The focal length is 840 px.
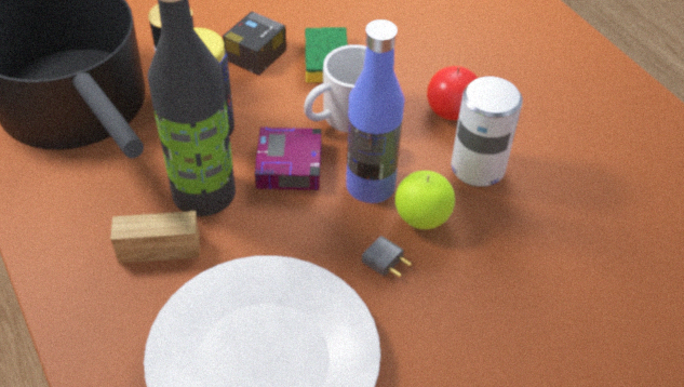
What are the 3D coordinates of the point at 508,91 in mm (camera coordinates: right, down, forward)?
(187, -114, 943)

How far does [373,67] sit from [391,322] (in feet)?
0.876

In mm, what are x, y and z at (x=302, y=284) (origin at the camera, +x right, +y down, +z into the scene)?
(-43, 98, 896)

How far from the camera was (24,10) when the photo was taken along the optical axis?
1089mm

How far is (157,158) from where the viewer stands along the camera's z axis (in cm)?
103.3

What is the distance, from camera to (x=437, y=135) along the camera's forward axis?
106.8 cm

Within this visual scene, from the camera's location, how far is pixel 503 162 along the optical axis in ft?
3.238

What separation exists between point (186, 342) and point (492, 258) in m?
0.349

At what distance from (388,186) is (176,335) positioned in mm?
300

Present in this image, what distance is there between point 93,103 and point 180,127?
122 millimetres

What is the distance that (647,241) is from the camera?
0.962 meters

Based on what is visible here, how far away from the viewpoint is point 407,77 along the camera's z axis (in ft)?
3.744

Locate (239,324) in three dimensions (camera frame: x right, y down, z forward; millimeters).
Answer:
(-108, 138, 872)

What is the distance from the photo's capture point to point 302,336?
34.04 inches

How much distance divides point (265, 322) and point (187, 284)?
9.2cm

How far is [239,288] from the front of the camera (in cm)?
89.4

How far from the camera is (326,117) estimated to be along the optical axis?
41.69 inches
